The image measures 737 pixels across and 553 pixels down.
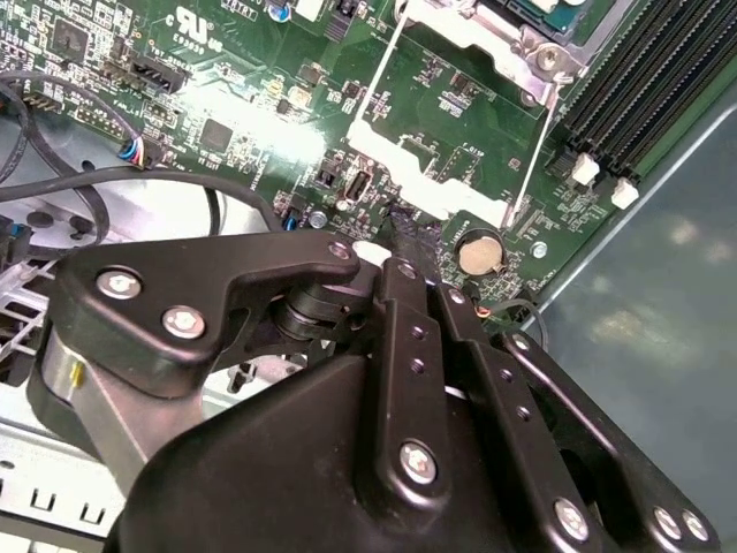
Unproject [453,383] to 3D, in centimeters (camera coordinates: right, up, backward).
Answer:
(1.9, -2.4, -10.2)

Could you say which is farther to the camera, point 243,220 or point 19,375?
point 243,220

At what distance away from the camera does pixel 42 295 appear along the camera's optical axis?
18.6 centimetres

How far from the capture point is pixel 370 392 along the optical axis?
78 mm

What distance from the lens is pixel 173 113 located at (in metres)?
0.178

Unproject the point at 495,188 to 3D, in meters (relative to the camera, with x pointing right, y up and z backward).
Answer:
(0.055, 0.036, -0.193)

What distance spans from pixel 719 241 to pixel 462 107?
0.100 metres

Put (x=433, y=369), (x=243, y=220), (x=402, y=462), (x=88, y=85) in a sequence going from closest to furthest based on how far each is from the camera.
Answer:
(x=402, y=462)
(x=433, y=369)
(x=88, y=85)
(x=243, y=220)

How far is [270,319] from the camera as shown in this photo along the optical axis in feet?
0.363

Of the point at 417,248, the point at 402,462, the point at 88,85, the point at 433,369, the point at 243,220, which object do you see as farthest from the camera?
the point at 243,220

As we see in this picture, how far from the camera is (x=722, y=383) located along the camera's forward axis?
0.140 meters

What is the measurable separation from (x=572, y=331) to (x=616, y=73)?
10.2 centimetres

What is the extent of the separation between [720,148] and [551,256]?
0.242ft

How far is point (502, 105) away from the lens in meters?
0.175

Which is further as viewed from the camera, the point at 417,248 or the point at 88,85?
the point at 88,85

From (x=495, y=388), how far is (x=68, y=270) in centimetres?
7.6

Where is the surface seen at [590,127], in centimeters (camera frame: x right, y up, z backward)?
(8.6, 5.7, -17.5)

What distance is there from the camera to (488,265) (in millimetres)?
207

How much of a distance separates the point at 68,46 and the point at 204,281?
0.470ft

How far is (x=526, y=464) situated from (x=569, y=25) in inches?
5.86

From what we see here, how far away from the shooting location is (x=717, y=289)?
5.68 inches

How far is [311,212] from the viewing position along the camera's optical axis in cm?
20.0

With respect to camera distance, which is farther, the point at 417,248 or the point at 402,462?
the point at 417,248
